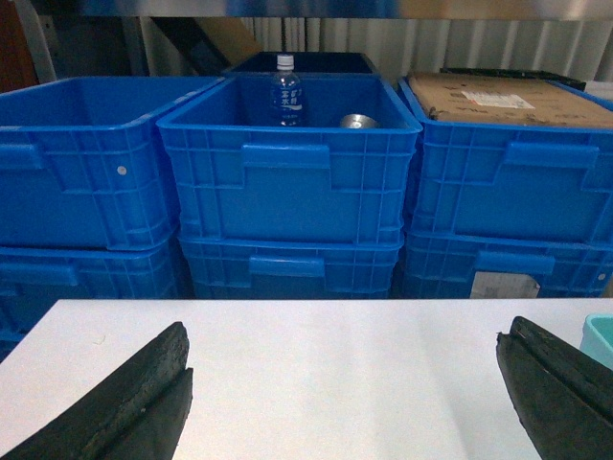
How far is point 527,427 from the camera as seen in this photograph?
0.092 m

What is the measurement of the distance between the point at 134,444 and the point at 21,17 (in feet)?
3.208

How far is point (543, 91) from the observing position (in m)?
0.704

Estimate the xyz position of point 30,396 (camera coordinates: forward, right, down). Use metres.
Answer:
(0.379, -0.278, 0.153)

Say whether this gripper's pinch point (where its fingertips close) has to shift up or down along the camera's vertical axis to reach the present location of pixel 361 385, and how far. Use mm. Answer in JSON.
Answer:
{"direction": "down", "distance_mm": 124}

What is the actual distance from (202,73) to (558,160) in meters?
1.068

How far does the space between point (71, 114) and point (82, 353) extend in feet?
1.619

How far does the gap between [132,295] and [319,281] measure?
10.09 inches

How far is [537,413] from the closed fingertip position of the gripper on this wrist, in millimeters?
48

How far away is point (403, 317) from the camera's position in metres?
0.475

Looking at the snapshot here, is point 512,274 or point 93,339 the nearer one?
point 93,339

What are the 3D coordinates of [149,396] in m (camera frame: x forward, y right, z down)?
(0.079, -0.034, 0.032)

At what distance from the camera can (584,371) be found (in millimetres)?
77

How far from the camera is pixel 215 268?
1.814 ft

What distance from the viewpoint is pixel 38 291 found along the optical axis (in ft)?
1.759

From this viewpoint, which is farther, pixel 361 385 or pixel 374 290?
pixel 374 290

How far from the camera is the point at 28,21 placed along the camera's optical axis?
0.754 m

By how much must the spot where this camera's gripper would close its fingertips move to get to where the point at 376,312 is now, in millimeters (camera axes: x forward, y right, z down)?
(381, 68, 68)

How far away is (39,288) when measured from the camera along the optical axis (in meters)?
0.534

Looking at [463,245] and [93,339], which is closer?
[93,339]

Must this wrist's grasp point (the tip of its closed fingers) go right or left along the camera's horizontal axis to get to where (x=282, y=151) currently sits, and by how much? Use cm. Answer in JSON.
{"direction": "left", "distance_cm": 4.6}

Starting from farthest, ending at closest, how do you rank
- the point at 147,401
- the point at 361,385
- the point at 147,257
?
the point at 147,257 → the point at 361,385 → the point at 147,401

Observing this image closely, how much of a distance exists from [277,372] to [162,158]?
297 millimetres

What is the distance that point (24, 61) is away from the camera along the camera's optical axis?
0.801 meters

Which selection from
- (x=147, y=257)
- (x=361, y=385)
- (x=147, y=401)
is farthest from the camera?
(x=147, y=257)

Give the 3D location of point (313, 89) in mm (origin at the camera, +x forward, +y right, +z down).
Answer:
(797, -3, -311)

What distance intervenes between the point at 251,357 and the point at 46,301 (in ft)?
1.104
